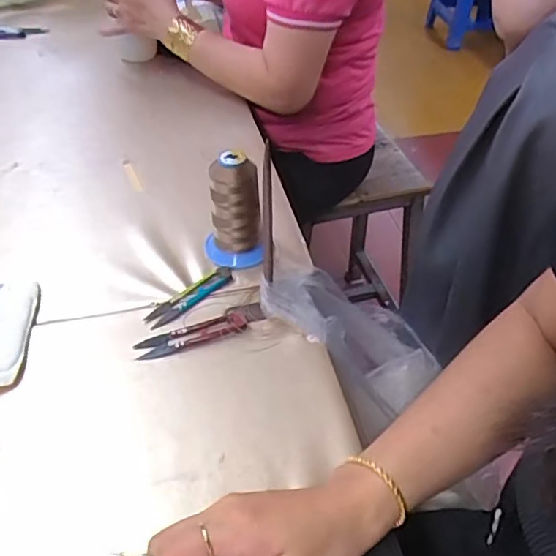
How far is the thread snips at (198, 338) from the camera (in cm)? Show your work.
Edge pixels: (136, 359), (249, 322)
True size ≈ 10.8 cm
Apparent size = √((249 − 136)² + (359 − 322)²) = 119 px
Focal length ≈ 580 px
Depth = focal length × true size ÷ apparent size = 580 × 10.8 ÷ 119 = 52.6 cm
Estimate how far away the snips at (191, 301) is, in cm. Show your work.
Edge pixels: (151, 329), (231, 270)
True size ≈ 9.7 cm
Apparent size = √((231 − 151)² + (329 − 270)²) = 99 px
Depth = focal length × true size ÷ apparent size = 580 × 9.7 ÷ 99 = 56.8 cm
